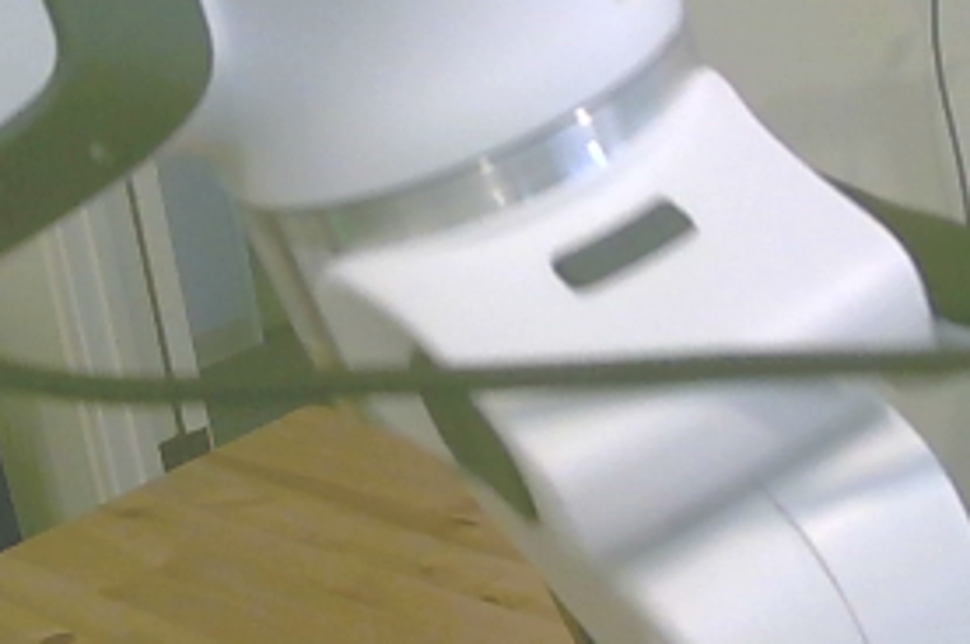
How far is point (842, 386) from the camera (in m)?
0.183
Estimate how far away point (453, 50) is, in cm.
20.1
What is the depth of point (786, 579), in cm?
18.4
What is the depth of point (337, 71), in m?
0.203
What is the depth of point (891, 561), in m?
0.187
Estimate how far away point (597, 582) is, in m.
0.194
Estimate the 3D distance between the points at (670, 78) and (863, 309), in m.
0.054
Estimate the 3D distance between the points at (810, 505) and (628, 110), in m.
0.066
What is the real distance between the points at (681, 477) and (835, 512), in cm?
2.5
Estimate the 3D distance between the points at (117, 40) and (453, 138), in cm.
5.0
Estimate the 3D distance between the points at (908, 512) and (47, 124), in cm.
13.0
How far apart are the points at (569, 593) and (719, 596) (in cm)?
10.5
